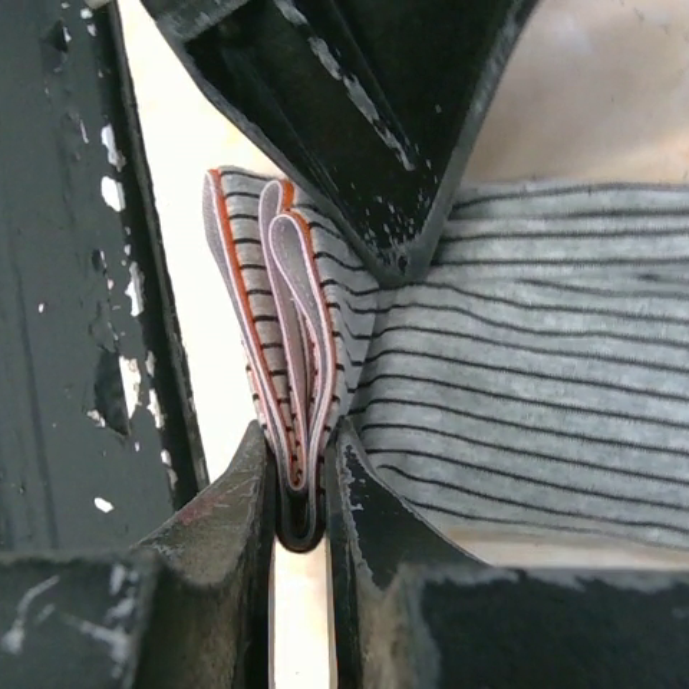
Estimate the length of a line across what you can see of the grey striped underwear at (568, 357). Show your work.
True span ≈ 8.9 cm
Opposite edges: (566, 533), (571, 184)
Apparent span = √((571 − 566)² + (533 − 184)²) = 349 px
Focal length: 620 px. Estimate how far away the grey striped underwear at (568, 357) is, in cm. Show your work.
Distance from the camera = focal length × true span / apparent span = 620 × 8.9 / 349 = 15.8 cm
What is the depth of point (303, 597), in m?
0.17
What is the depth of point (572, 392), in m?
0.16
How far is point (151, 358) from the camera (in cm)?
18.5
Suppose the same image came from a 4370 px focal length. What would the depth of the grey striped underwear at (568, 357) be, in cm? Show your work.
Distance from the camera = focal length × true span / apparent span = 4370 × 8.9 / 349 = 111.4 cm
